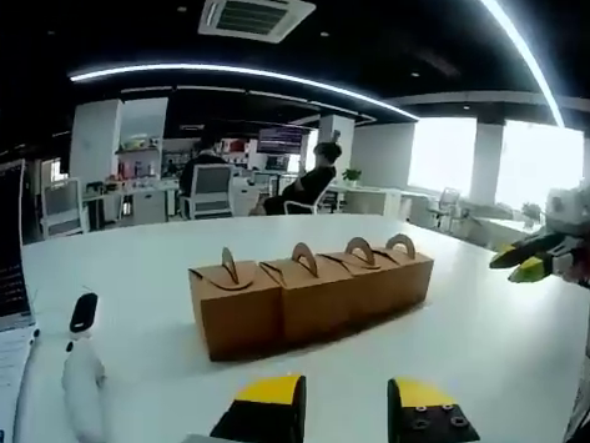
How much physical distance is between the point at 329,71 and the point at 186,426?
4.373 metres

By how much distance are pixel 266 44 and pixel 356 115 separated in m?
3.566

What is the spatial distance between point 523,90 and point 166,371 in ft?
14.666

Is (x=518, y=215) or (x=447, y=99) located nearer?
(x=518, y=215)

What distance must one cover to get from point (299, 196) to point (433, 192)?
130.53 inches

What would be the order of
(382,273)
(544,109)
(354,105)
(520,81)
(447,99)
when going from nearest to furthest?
(382,273) < (520,81) < (544,109) < (447,99) < (354,105)

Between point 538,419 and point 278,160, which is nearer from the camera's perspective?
point 538,419

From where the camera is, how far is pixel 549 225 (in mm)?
251

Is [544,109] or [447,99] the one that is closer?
[544,109]

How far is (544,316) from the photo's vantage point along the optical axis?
0.337 metres

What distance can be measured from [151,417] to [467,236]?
4574mm

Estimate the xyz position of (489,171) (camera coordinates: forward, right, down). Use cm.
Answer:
(355.1, 322.6, -98.9)

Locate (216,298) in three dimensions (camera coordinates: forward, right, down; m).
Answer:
(0.261, -0.085, 0.078)

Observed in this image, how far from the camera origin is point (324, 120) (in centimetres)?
599.2

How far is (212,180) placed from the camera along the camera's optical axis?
101.33 inches

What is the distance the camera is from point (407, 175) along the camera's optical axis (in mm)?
5152

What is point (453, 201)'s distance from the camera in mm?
3968

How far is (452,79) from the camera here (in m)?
3.043

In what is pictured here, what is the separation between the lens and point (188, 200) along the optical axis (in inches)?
98.92

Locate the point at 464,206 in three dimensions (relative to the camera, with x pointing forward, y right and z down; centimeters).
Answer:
(386.9, 288.0, -34.7)

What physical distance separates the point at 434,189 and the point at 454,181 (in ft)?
1.525

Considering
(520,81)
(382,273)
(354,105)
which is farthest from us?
(354,105)

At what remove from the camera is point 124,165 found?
10.262 feet
